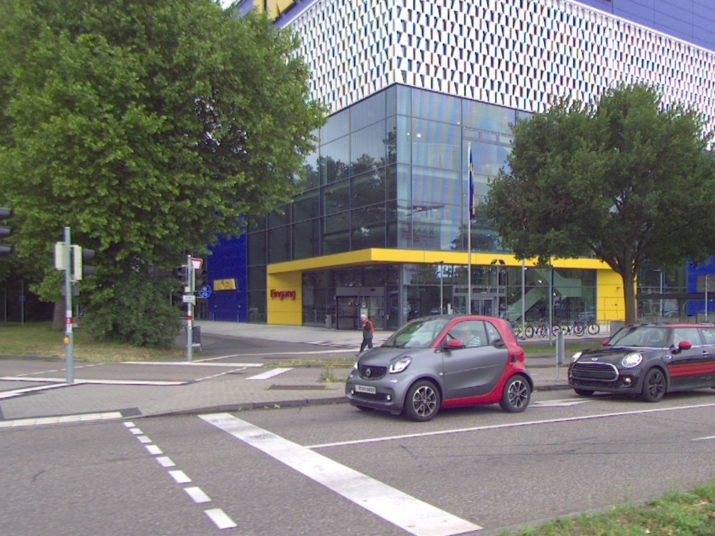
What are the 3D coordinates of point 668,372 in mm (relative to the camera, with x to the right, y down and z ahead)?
(5877, 1897, 12105)

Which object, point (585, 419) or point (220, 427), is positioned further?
point (585, 419)

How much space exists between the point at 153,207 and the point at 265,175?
490 cm

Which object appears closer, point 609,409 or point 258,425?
point 258,425

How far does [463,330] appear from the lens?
1034 cm

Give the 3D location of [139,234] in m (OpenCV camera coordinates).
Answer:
(-8.20, -1.18, 24.32)

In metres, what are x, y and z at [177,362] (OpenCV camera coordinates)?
(-5.77, 2.93, 20.51)

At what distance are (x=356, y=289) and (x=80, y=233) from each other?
21688 millimetres

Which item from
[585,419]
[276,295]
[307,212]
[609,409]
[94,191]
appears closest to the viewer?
[585,419]

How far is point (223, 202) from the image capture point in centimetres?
2726

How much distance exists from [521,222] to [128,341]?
59.6ft

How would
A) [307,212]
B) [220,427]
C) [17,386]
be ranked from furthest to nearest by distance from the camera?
[307,212] → [17,386] → [220,427]

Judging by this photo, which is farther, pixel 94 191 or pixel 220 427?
pixel 94 191

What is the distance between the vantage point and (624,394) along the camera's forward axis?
40.6ft

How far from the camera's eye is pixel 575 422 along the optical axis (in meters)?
8.91

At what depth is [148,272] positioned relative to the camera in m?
26.9

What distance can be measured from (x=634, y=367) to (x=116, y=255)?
67.4 ft

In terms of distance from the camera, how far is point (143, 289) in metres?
25.6

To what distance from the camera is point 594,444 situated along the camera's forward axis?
7303 mm

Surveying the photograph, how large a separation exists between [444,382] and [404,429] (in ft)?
4.52

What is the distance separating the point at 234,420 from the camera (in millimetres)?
9063

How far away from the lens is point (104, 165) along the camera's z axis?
2260 centimetres

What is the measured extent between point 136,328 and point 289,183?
8406mm
